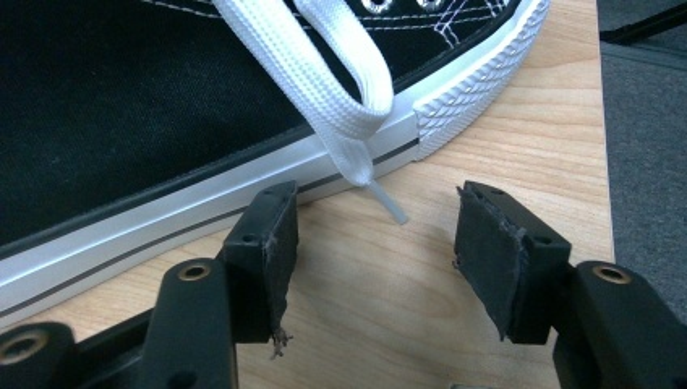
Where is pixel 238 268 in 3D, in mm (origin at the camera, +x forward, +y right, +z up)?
(66, -20, -14)

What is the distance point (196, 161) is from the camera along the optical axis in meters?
0.088

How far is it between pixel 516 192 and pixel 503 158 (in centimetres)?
1.4

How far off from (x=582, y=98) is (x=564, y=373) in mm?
119

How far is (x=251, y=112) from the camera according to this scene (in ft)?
0.289

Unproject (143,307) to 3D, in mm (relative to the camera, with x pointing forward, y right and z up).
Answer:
(103, -59, -33)

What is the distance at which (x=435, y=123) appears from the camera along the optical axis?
4.37 inches

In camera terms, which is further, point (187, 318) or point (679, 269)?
point (679, 269)

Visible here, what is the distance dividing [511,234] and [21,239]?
0.106 metres

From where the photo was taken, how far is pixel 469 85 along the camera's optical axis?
109mm

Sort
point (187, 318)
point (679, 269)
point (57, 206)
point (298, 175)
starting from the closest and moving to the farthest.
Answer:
point (187, 318), point (57, 206), point (298, 175), point (679, 269)

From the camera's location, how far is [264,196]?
9.4 centimetres

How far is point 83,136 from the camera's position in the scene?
0.250ft

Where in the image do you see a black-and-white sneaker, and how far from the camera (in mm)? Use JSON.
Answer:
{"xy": [161, 104], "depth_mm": 80}

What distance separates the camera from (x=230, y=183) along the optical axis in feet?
0.313

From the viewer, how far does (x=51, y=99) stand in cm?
7.2

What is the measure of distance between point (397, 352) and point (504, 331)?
34mm

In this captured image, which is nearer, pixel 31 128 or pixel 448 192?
pixel 31 128
